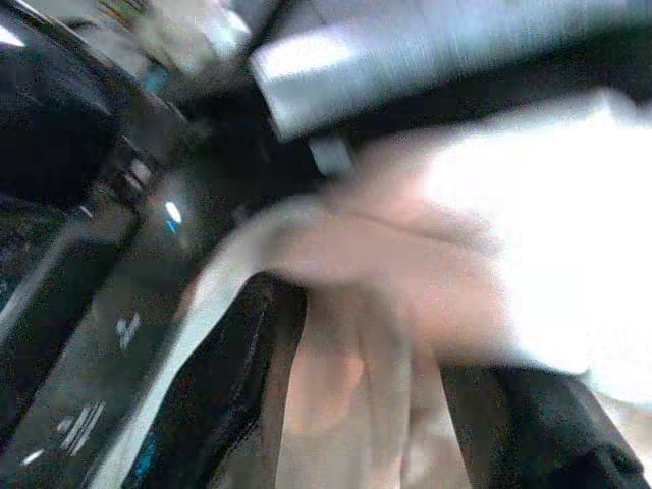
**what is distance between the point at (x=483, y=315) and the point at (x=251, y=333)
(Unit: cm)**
Roughly 3.6 cm.

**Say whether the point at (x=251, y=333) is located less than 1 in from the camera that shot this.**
Nope.

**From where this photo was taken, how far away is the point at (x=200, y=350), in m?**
Roughly 0.065 m.

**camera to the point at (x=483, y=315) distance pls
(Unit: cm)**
Roughly 6.4 cm.

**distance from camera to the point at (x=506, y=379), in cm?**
Roughly 6.0 cm.

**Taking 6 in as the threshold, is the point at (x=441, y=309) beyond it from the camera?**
Nope.

